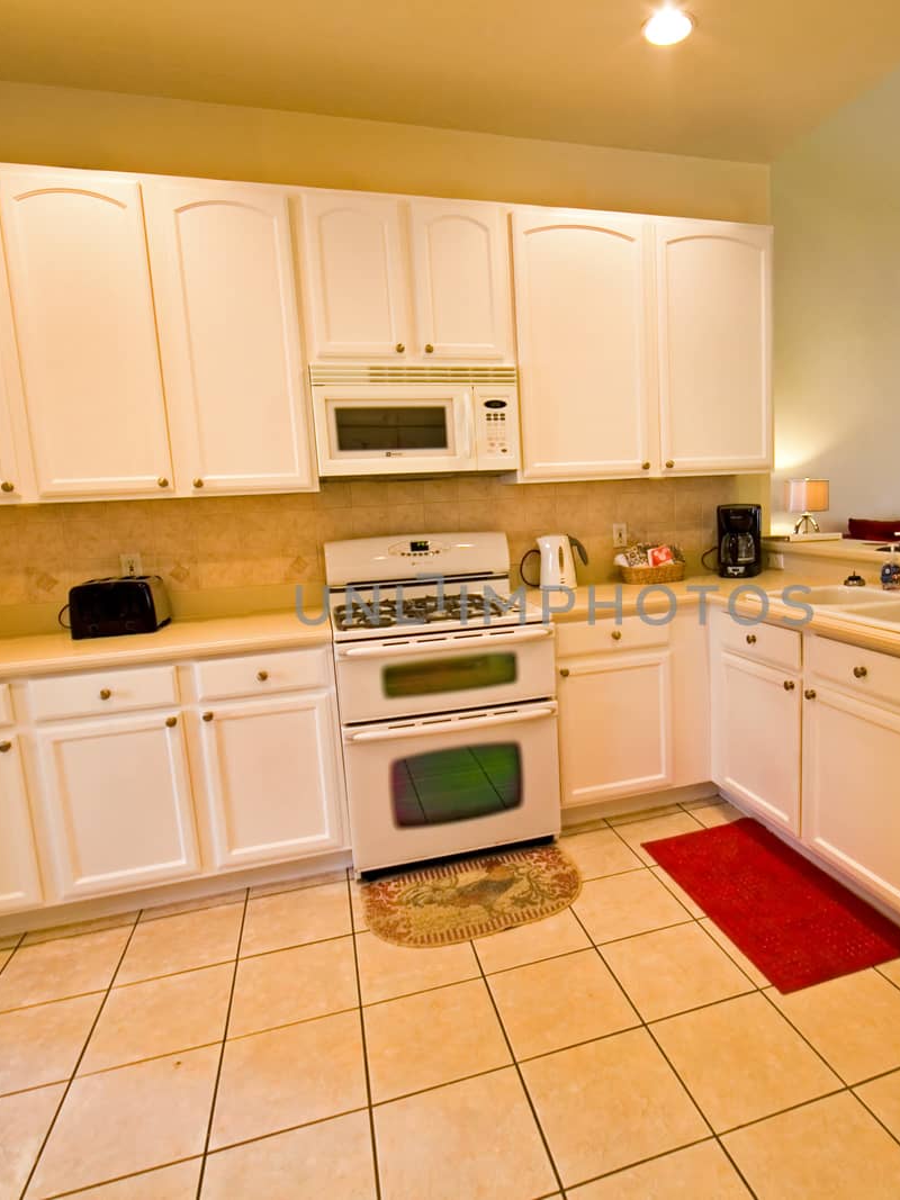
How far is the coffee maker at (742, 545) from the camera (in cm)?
306.6
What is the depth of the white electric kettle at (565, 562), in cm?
283.8
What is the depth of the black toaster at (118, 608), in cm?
235.7
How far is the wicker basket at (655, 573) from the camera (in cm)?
299.0
